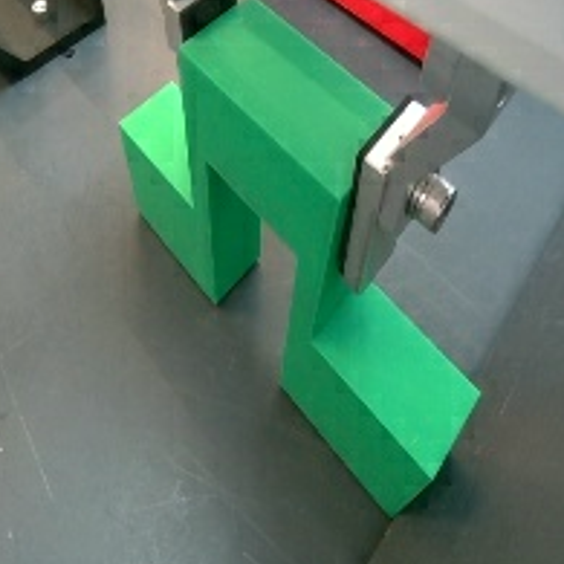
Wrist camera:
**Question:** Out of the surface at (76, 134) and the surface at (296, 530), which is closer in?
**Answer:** The surface at (296, 530) is nearer the lens.

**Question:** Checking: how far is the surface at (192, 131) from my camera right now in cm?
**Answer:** Roughly 15.3 cm from the viewpoint.

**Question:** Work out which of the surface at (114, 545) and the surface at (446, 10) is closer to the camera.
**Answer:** The surface at (446, 10) is nearer the lens.

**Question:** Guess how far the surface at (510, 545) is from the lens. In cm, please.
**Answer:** 14.0 cm, roughly.

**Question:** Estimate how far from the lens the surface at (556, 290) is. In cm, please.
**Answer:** Approximately 20.4 cm.

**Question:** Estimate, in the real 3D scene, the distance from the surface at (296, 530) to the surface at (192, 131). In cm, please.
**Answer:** About 11.8 cm.

